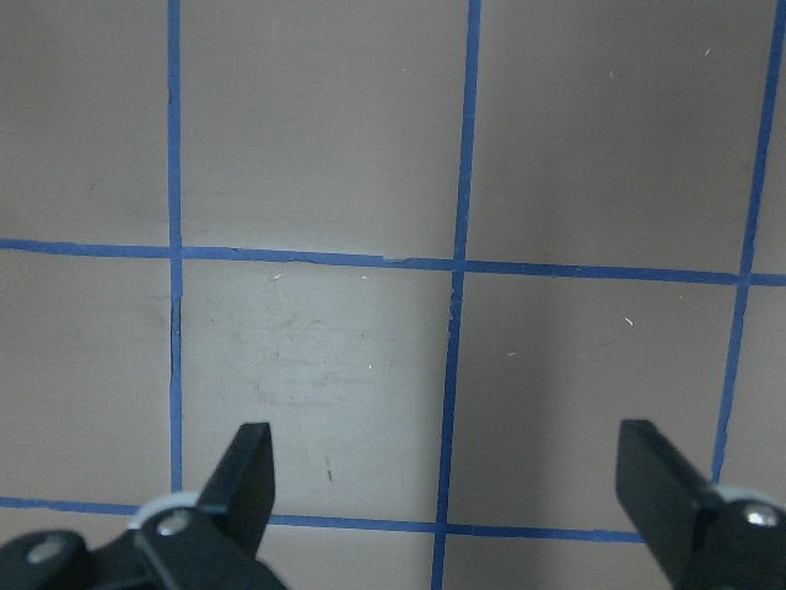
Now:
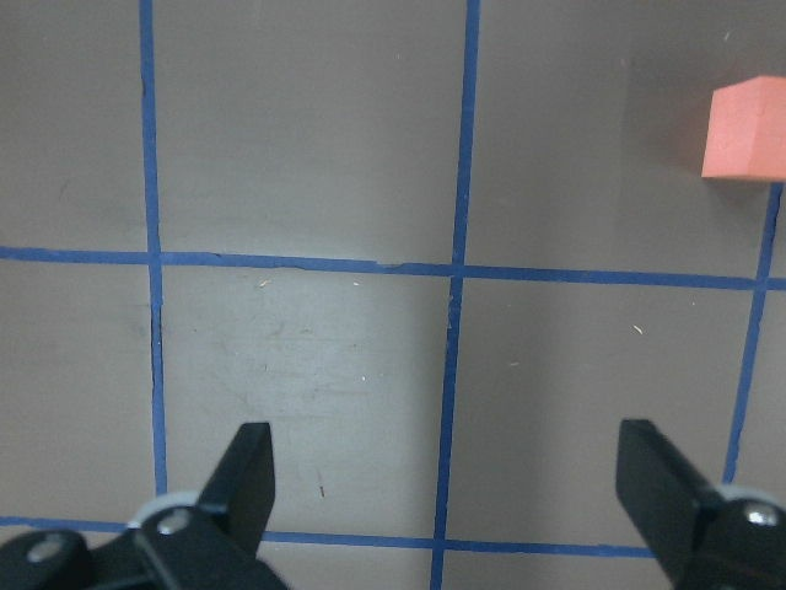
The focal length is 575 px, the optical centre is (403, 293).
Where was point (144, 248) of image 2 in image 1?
[166, 243]
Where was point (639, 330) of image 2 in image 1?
[630, 322]
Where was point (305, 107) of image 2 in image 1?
[318, 113]
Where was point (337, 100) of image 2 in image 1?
[348, 106]
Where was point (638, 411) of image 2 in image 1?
[631, 400]
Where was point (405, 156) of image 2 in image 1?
[411, 158]
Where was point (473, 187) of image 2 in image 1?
[474, 187]
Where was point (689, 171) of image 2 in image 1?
[676, 174]
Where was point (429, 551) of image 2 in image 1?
[431, 535]
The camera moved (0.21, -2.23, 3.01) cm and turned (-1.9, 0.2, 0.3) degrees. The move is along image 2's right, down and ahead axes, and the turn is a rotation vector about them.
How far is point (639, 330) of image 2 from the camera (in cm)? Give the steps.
Same point in image 1: (630, 322)
Lens distortion: small
Corrected for the turn = (630, 322) rotated by (1.9, -0.2, -0.3) degrees = (628, 302)
Parallax in y = 302 - 330 = -28 px
Pixels from centre = 302 - 293 = 9 px
Depth = (focal length * move down - pixels from centre * move ahead) / parallax = (575 * (-2.23) - 9 * 3.01) / (-28) = (-1282.25 - 27.09) / (-28) = -1309.34 / (-28) = 46.8 cm
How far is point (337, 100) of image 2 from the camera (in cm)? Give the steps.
Same point in image 1: (348, 106)
Lens distortion: small
Corrected for the turn = (348, 106) rotated by (1.9, -0.2, -0.3) degrees = (344, 85)
Parallax in y = 85 - 100 = -15 px
Pixels from centre = 85 - 293 = -208 px
Depth = (focal length * move down - pixels from centre * move ahead) / parallax = (575 * (-2.23) - (-208) * 3.01) / (-15) = (-1282.25 - (-626.08)) / (-15) = -656.17 / (-15) = 43.7 cm
